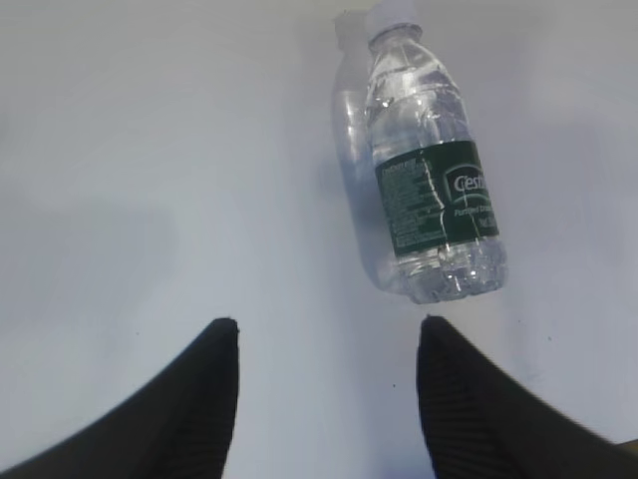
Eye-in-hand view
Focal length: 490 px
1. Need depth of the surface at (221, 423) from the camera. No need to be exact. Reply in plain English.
The z-distance from the camera to the surface at (221, 423) is 4 inches.
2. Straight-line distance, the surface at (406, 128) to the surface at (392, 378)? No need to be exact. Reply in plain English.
The segment joining the surface at (406, 128) and the surface at (392, 378) has a length of 6 inches.
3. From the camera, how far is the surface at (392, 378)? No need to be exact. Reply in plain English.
In camera coordinates, the surface at (392, 378) has a depth of 12 inches.
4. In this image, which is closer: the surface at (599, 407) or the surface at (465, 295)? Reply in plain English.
In the comparison between the surface at (599, 407) and the surface at (465, 295), the closer to the camera is the surface at (465, 295).
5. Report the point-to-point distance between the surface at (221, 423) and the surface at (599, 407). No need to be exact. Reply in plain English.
The straight-line distance between the surface at (221, 423) and the surface at (599, 407) is 12 inches.
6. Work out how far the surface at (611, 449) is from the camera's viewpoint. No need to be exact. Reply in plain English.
Looking through the camera, the surface at (611, 449) is about 3 inches away.
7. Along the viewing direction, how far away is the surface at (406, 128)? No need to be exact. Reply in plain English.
The distance between the lens and the surface at (406, 128) is 11 inches.
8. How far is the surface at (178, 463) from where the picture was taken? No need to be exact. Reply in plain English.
The depth of the surface at (178, 463) is 3 inches.
